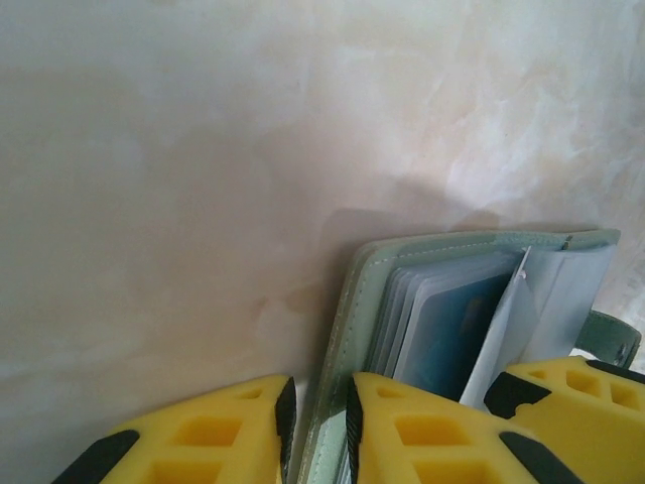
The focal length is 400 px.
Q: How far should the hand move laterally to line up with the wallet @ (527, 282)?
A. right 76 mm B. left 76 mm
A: A.
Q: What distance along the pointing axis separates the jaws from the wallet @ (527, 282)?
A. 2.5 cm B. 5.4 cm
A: B.
